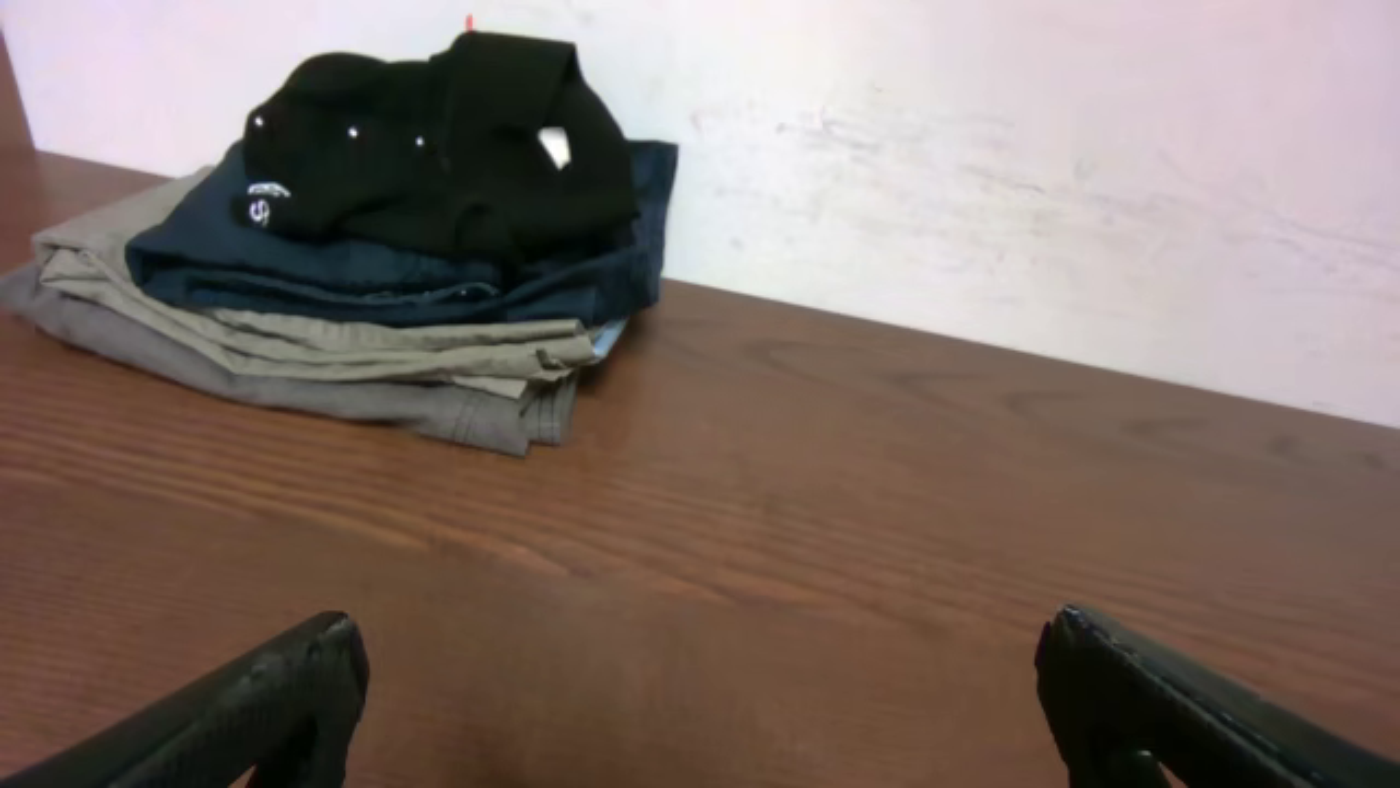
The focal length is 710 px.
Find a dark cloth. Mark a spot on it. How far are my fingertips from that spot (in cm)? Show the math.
Where the fingertips would meet: at (698, 646), depth ≈ 9.5 cm
Dark cloth: at (401, 149), depth ≈ 40.0 cm
Ahead = object depth - fingertip depth = 40.0 - 9.5 = 30.5 cm
Right of the fingertips ≈ -17.2 cm
Down from the fingertips ≈ -17.3 cm
Straight-line distance = √(ahead² + right² + down²) = √(30.5² + (-17.2)² + (-17.3)²) = 39.1 cm
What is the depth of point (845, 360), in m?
0.542
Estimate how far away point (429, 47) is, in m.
0.522
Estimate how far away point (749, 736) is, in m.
0.266
